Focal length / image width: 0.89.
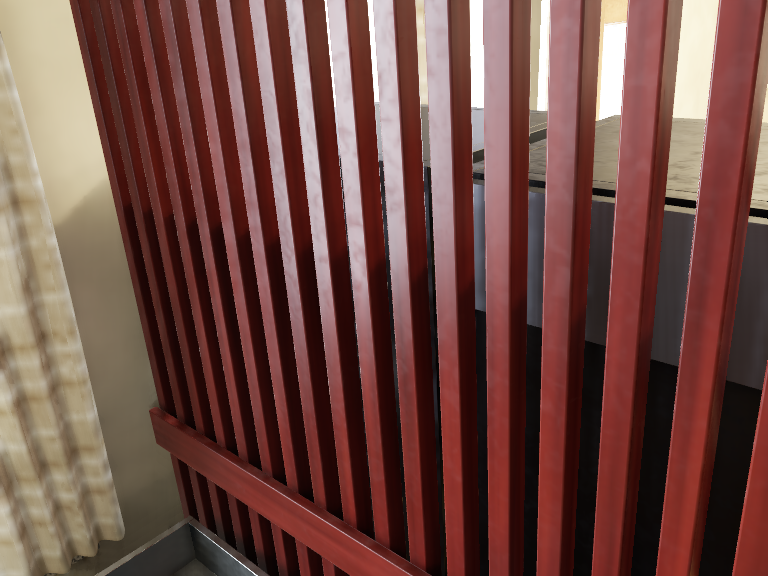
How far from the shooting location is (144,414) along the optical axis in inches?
79.63

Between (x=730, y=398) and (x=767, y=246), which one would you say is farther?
(x=730, y=398)

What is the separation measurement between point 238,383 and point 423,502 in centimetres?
53.5

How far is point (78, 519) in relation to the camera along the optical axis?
1825 mm

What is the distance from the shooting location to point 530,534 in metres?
1.36

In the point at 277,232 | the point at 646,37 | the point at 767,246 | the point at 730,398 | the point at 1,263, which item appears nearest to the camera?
the point at 646,37

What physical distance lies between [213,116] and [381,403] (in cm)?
59.9

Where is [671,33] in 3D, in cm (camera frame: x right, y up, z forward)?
(29.1, 25.7, 69.7)

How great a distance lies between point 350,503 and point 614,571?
562mm

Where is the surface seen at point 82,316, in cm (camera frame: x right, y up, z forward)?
(-79.5, -7.5, 181.9)

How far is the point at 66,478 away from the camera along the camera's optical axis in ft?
5.82

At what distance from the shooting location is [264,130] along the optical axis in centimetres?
122.0

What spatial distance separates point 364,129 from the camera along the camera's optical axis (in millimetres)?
1029

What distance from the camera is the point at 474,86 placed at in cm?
648.0

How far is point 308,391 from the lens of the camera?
1.33 m

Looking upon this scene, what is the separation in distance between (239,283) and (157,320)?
421 mm

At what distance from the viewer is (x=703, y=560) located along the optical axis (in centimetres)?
111.3

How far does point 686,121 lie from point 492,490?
2.989ft

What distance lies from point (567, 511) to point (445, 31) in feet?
2.25

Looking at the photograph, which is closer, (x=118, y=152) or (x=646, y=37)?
(x=646, y=37)

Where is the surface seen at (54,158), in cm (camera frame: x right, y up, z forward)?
(-80.3, 31.6, 168.0)

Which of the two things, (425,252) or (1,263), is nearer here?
(425,252)

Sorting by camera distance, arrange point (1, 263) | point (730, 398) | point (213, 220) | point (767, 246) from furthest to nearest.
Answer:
point (1, 263) → point (213, 220) → point (730, 398) → point (767, 246)
